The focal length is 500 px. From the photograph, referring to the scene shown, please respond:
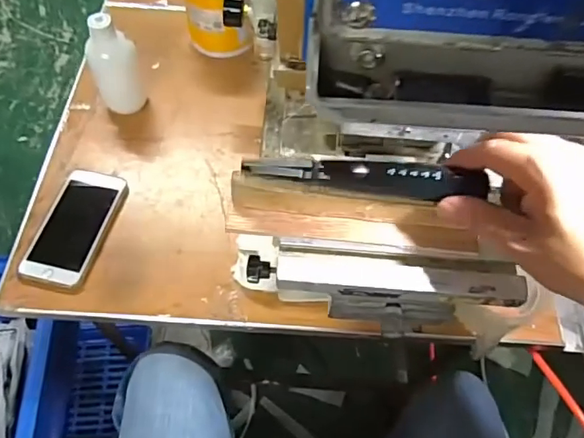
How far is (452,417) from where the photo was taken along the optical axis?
0.615m

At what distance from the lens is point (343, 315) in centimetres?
45.1

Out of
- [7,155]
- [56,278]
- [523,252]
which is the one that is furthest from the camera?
[7,155]

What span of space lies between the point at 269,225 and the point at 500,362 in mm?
1036

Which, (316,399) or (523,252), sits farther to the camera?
(316,399)

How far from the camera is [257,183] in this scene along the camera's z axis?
38.6cm

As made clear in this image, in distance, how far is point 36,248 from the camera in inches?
24.10

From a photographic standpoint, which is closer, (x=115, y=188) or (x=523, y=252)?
(x=523, y=252)

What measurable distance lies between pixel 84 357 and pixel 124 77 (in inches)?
31.00

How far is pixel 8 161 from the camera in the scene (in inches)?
59.68

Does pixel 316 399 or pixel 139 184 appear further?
pixel 316 399

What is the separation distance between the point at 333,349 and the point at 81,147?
773 millimetres

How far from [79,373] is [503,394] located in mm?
1005

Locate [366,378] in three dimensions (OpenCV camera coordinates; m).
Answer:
(0.177, 0.380, 1.194)

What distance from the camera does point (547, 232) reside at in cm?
30.5

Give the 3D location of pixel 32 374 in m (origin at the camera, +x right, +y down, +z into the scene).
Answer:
(-0.328, 0.196, 0.636)

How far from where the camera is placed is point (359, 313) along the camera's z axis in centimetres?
44.7

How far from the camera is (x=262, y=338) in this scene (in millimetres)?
1250

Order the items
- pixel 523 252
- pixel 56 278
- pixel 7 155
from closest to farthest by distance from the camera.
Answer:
1. pixel 523 252
2. pixel 56 278
3. pixel 7 155

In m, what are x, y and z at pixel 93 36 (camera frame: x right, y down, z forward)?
(-0.250, -0.230, 0.633)

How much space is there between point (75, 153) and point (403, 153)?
1.516 ft

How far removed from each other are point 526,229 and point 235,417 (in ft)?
3.152

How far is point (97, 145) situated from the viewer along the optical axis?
0.711 m
